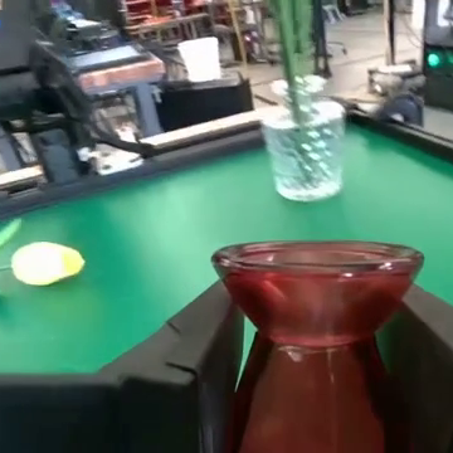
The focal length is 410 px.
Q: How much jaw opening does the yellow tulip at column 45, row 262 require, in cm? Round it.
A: 3 centimeters
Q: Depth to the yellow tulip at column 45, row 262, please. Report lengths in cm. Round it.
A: 31 centimeters
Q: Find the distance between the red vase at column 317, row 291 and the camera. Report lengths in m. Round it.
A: 0.07 meters
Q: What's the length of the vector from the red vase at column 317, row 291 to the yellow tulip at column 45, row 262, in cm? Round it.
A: 29 centimeters
